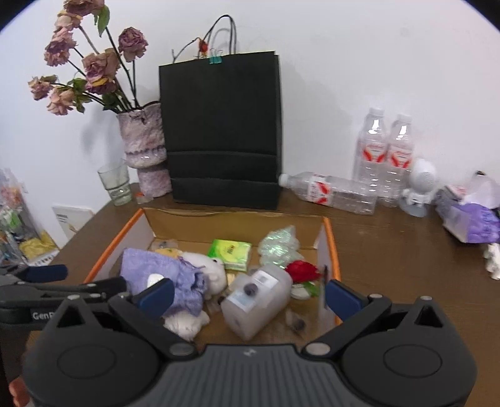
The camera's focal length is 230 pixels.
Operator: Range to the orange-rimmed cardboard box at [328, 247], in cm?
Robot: Approx. 31.5 cm.
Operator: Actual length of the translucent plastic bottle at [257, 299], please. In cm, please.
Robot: Approx. 9.9 cm.
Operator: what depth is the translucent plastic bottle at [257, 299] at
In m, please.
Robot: Approx. 0.248 m.
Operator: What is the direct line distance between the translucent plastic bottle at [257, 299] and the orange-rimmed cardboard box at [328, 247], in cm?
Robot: Approx. 13.1 cm.
